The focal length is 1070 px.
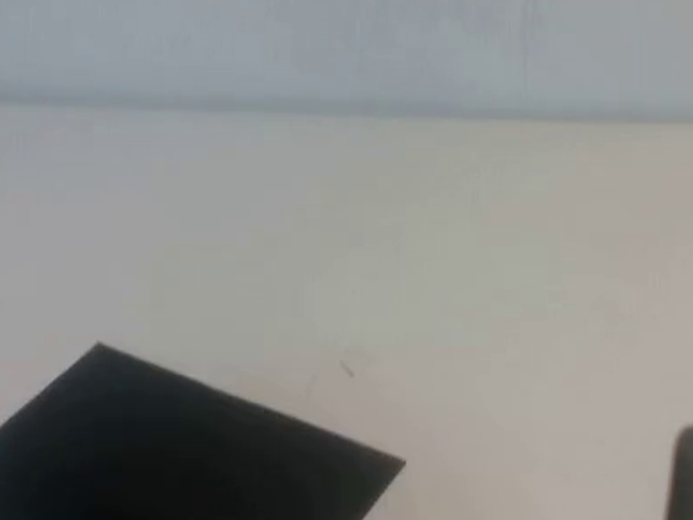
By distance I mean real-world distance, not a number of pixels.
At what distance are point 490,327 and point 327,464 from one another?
176 mm

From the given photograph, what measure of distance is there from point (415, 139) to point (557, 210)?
0.467 ft

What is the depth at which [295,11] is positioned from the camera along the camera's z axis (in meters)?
0.762

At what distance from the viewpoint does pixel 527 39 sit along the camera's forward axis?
2.415 ft

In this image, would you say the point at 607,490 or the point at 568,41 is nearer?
the point at 607,490

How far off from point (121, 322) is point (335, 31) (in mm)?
282

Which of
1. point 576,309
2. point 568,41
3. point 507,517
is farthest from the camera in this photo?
point 568,41

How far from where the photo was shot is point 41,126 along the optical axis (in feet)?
2.748

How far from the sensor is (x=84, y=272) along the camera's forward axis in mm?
647

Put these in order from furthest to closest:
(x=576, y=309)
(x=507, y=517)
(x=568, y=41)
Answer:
(x=568, y=41) > (x=576, y=309) > (x=507, y=517)

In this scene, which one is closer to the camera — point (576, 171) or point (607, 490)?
point (607, 490)

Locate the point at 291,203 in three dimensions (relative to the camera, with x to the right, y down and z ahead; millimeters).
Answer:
(-36, -37, 701)

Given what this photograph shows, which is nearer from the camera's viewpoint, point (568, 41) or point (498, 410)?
point (498, 410)

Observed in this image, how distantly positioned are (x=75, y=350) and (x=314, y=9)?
12.26 inches

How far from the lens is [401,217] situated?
673 mm

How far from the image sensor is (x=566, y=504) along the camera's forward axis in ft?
1.468

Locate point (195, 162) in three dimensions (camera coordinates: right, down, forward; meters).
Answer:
(-0.107, -0.069, 0.765)

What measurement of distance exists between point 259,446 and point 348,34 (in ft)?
1.348

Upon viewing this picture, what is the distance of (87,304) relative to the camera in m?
0.617

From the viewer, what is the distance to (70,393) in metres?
0.468

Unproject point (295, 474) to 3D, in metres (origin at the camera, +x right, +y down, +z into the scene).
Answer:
(-0.020, 0.083, 0.411)

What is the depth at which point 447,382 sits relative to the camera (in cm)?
52.7

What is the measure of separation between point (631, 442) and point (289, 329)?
19.2 centimetres
